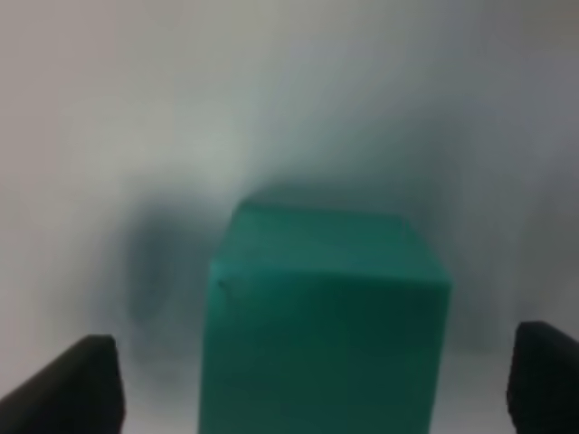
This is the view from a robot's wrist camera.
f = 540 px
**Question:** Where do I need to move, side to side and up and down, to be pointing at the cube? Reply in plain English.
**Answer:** The offset is 3 millimeters to the right and 19 millimeters up.

